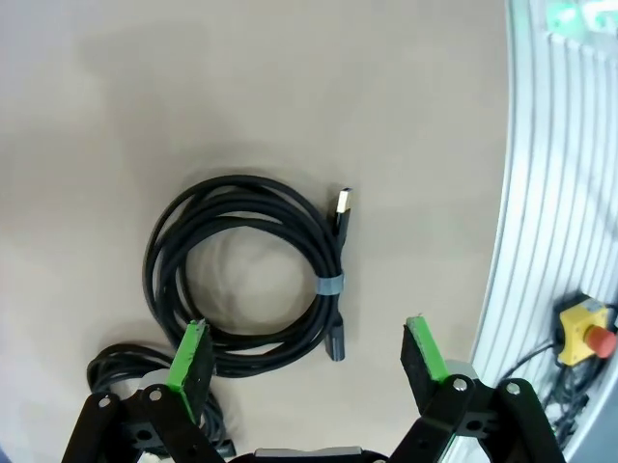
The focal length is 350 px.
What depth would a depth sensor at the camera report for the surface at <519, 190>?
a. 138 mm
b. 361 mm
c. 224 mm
b
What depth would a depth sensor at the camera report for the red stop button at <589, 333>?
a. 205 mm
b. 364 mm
b
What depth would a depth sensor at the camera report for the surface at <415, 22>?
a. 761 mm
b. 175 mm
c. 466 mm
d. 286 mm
b
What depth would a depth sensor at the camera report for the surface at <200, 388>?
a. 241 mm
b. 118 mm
b
